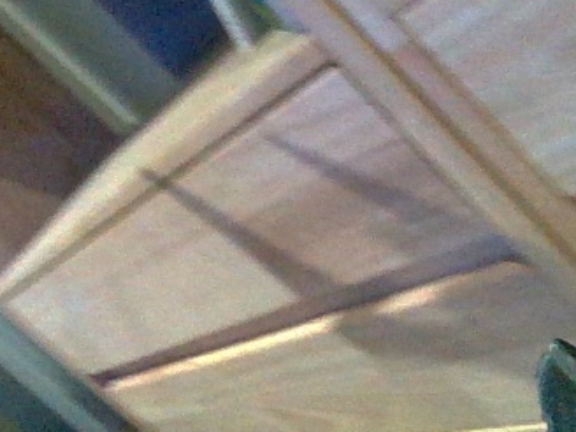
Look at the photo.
1. What's the camera's distance to point (36, 115)? I need it in mm. Answer in JSON.
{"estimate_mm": 913}
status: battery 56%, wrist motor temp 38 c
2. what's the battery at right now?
56%
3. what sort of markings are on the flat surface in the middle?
it has faint wood grain with dark, pointed shadow-like streaks across it.
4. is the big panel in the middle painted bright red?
no, it's a pale wood colour rather than red.
5. Measure how far point (482, 341) and the point at (420, 167) are from each other. I need it in mm. Answer in JSON.
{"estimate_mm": 149}
6. what depth is the point at (420, 167) at
I need it in mm. Answer in JSON.
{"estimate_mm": 405}
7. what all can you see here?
pale wooden panels with a ledge or edge strip, some greyish-green bars, a dark blue area at the top and a dark greenish thing at the lower right.
